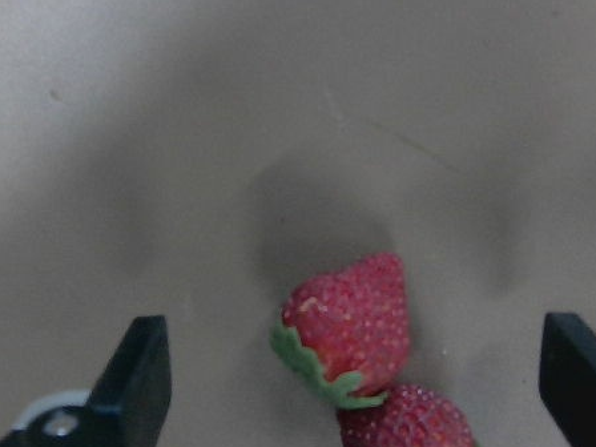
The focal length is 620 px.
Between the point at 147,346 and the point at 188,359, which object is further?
the point at 188,359

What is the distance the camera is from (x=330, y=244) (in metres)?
0.156

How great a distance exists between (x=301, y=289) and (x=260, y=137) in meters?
0.039

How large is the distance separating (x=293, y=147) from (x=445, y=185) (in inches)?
1.50

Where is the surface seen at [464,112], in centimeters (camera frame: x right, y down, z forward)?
(4.0, -2.7, 14.7)

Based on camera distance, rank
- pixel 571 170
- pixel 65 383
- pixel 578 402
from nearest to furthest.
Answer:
pixel 578 402 → pixel 571 170 → pixel 65 383

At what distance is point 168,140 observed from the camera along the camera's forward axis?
15.3 cm

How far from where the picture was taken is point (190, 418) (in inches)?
6.67

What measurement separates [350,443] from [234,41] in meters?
0.098

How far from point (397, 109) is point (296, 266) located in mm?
46

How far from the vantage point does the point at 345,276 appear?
142 mm

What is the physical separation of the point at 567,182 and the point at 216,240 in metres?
0.087

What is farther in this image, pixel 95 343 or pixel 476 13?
pixel 95 343

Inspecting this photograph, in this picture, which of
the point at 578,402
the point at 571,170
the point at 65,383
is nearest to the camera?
the point at 578,402

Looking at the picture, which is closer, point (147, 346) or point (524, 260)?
point (147, 346)

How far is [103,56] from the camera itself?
0.150 m

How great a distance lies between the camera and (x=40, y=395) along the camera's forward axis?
17.1 centimetres

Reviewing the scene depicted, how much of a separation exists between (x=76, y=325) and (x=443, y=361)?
9.6 cm

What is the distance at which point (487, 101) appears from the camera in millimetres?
146

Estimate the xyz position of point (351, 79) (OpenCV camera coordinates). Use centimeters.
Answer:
(1.3, -3.5, 14.7)

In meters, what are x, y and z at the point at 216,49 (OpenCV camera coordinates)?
(-0.020, -0.042, 0.148)

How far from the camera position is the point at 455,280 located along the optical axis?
156 millimetres

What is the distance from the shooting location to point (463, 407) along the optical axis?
0.537 ft
